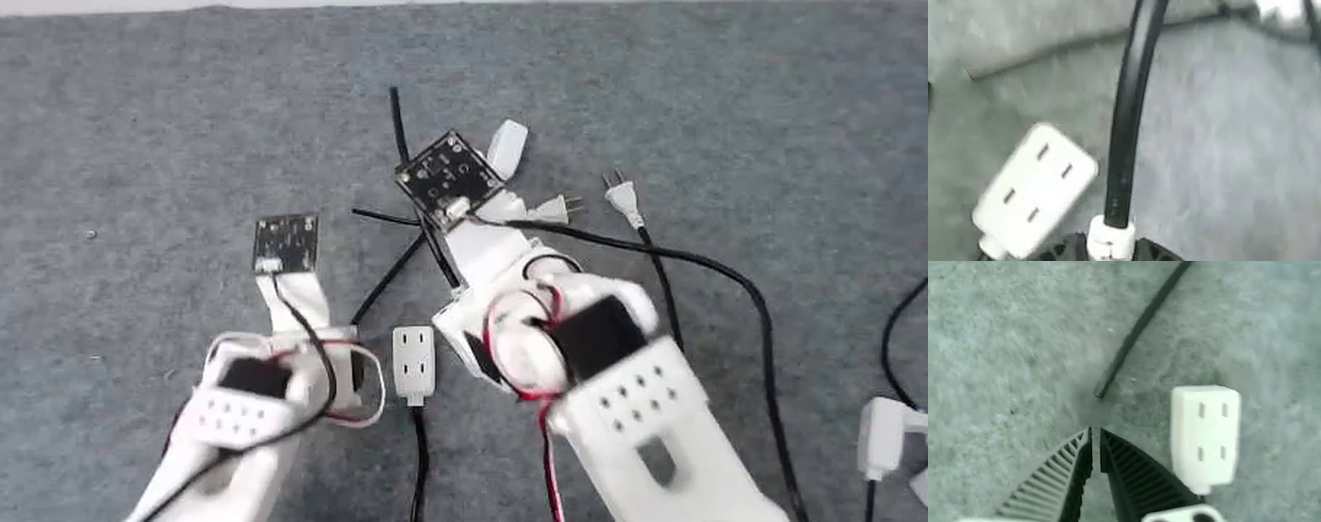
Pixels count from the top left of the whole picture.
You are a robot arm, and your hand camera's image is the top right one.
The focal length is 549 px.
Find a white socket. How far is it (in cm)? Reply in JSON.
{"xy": [1033, 193], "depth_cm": 21.8}
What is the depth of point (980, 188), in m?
0.24
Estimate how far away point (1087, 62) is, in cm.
24.8
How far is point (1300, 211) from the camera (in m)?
0.25
